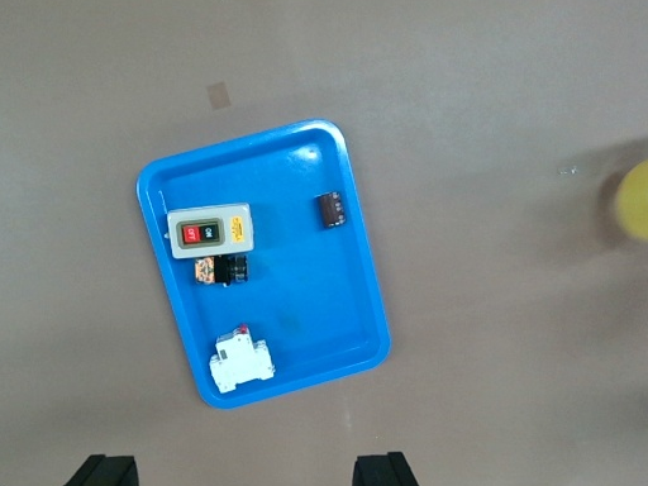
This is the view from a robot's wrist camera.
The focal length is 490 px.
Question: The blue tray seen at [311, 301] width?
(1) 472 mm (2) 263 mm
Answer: 2

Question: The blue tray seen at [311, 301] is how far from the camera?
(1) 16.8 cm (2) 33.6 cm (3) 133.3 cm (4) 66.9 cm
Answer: 4

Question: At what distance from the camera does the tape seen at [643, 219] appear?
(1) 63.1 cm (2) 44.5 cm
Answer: 1

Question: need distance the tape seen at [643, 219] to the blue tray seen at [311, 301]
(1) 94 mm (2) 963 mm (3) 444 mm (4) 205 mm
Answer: 3

